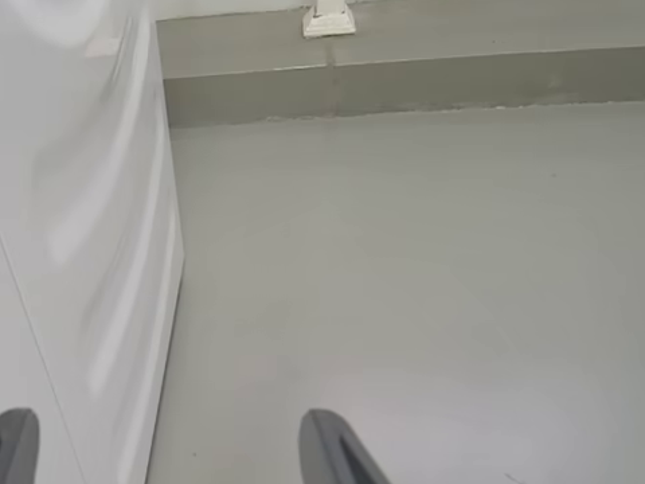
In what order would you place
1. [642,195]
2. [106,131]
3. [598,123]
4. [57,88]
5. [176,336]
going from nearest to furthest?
[57,88] → [106,131] → [176,336] → [642,195] → [598,123]

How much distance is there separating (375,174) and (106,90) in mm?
563

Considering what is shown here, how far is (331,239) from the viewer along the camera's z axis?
82.3 centimetres

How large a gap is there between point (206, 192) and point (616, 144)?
1.761ft

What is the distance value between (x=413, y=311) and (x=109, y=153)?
395mm

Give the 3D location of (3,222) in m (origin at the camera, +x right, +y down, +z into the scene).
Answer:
(-0.126, -0.011, 0.248)

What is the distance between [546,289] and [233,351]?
329 mm

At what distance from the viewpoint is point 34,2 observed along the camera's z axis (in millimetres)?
298

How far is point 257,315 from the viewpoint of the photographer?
70.6cm

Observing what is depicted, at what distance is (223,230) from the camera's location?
83.2 centimetres

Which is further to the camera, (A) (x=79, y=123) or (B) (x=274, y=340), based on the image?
(B) (x=274, y=340)

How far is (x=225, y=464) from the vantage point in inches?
21.30

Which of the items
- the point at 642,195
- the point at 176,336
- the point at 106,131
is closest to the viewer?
the point at 106,131

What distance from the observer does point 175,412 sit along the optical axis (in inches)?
22.99

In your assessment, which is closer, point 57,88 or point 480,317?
point 57,88

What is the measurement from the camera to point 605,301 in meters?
0.744

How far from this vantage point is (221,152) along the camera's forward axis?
3.273 ft

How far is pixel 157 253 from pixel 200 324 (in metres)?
0.118

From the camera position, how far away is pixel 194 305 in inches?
27.97

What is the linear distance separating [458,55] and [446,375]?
0.558 m

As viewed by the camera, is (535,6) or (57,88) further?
(535,6)

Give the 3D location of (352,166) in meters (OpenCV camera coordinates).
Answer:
(0.033, -0.099, 0.962)

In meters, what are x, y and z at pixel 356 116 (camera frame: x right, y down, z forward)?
(0.041, -0.183, 1.082)
